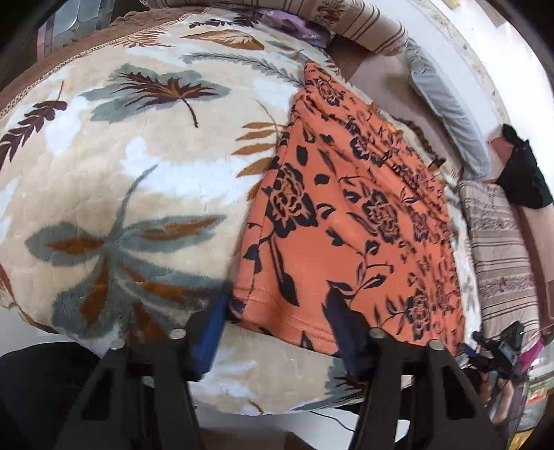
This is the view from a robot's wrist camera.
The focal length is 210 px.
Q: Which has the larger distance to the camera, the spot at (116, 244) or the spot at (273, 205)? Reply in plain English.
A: Looks like the spot at (273, 205).
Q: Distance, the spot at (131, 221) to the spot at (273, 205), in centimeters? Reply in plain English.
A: I get 10.3 cm.
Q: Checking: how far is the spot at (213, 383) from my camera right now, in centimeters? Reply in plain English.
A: About 11.9 cm.
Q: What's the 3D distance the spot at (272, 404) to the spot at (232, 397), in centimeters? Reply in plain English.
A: Looks like 4.0 cm.
